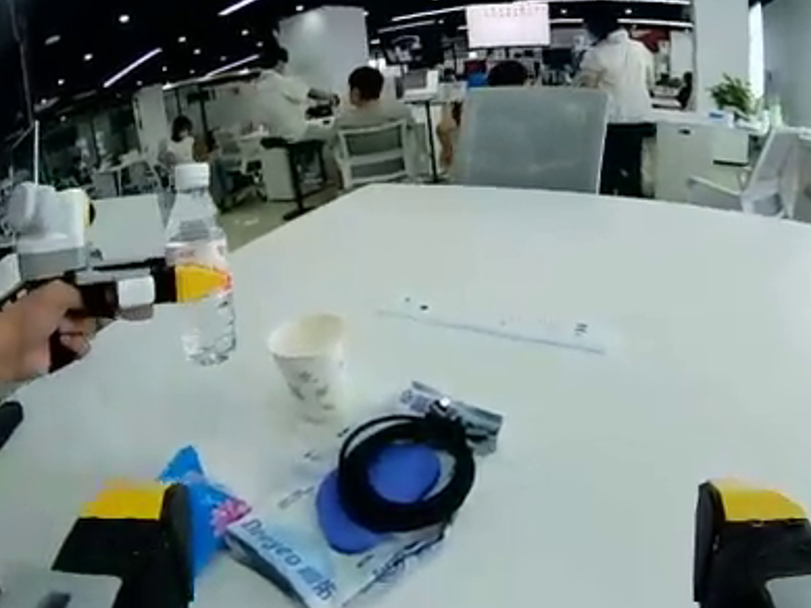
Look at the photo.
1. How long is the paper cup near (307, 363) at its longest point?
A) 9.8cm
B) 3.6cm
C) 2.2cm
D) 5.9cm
A) 9.8cm
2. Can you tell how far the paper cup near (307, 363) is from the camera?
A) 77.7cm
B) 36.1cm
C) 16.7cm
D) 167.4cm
B) 36.1cm
